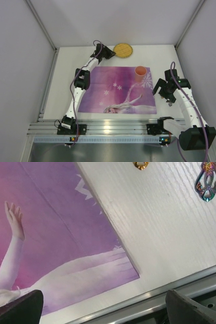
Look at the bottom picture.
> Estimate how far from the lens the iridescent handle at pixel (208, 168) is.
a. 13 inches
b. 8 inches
b
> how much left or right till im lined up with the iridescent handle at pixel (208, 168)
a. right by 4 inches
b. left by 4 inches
a
